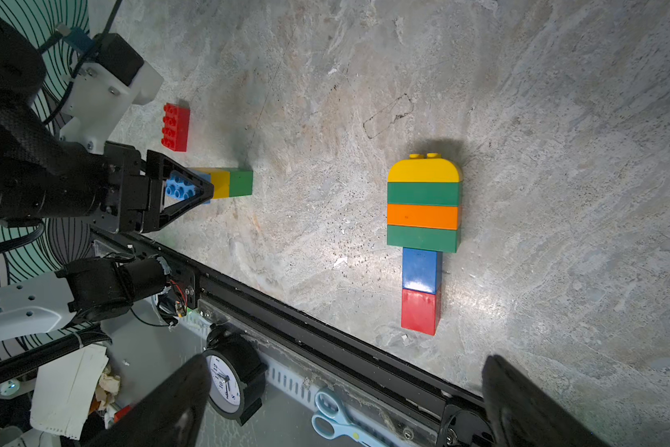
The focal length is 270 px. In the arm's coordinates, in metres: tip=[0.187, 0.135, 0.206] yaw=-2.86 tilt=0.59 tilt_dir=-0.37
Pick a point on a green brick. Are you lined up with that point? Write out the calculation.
Green brick: pixel (423, 238)
Spot straight below the gripper: (434, 254)
Error right in the picture ≈ -0.011 m
Error up in the picture ≈ 0.013 m
Picture right, in the arm's axes = (cos(yaw), sin(yaw)) = (cos(-2.86), sin(-2.86)) = (-0.961, -0.278)
Picture up, in the arm's axes = (-sin(yaw), cos(yaw)) = (0.278, -0.961)
Move = error right × picture right + error up × picture up = -0.011 × (-0.961, -0.278) + 0.013 × (0.278, -0.961) = (0.014, -0.009) m
Goal = tip + move = (0.187, 0.135) + (0.014, -0.009) = (0.201, 0.126) m
Length of the move = √(0.014² + (-0.009)²) = 0.017 m
Lined up (within 0.02 m)? 0.017 < 0.02, so yes
